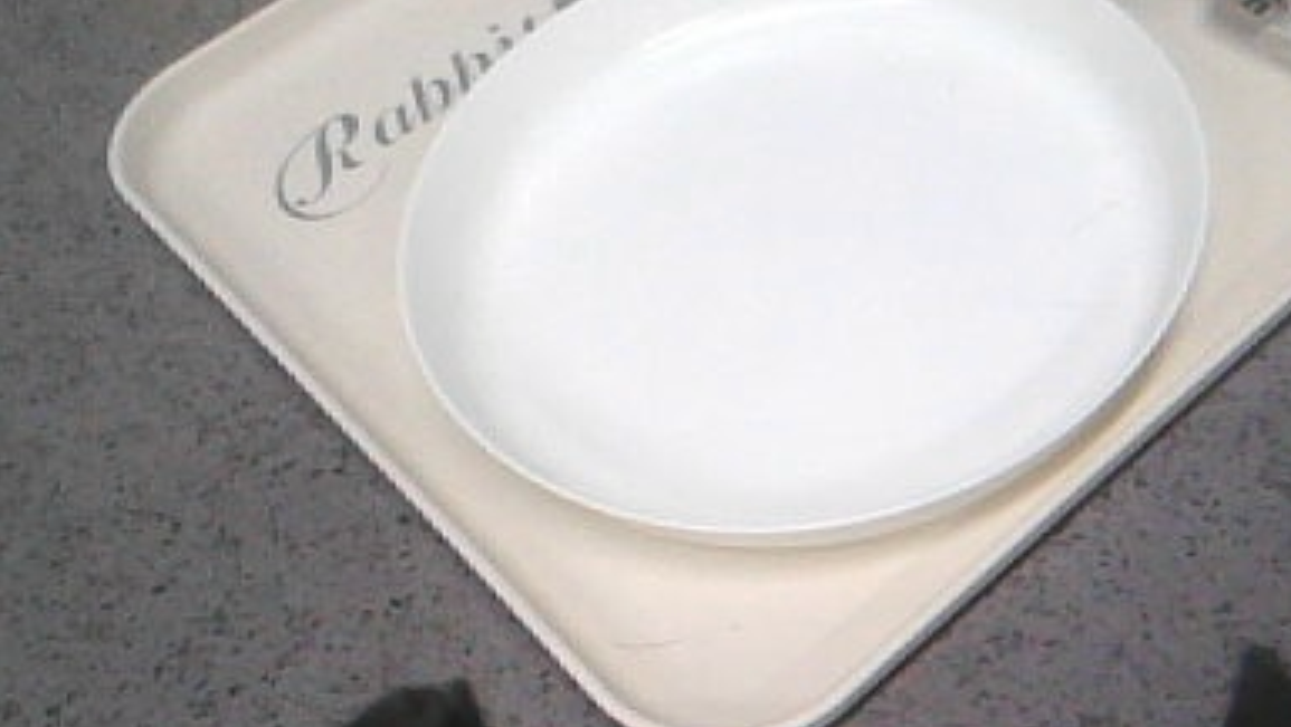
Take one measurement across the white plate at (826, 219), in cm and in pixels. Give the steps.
True size ≈ 18.0 cm
Edge pixels: (405, 297), (1204, 175)
Apparent size = sqrt((1204 - 405)^2 + (297 - 175)^2) = 808 px
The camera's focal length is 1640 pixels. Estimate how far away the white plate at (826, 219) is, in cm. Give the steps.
Depth = focal length * true size / apparent size = 1640 * 18.0 / 808 = 36.5 cm
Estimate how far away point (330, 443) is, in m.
0.374
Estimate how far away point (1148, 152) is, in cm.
37.6
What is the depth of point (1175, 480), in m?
0.340
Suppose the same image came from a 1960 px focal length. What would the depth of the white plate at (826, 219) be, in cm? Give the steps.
Depth = focal length * true size / apparent size = 1960 * 18.0 / 808 = 43.7 cm
